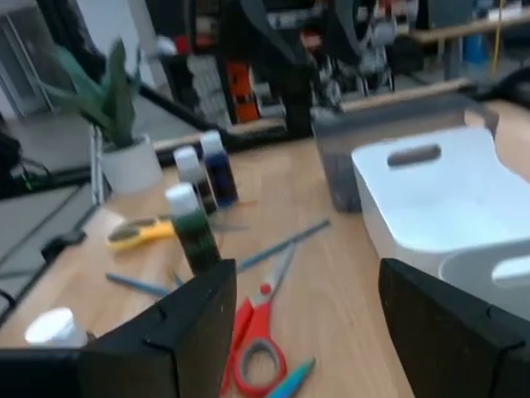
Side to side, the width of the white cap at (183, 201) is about 2.5 cm.
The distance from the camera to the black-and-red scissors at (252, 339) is 29.1 cm.
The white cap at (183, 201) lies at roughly 34.5 cm from the camera.
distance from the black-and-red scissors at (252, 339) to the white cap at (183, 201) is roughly 13.9 cm
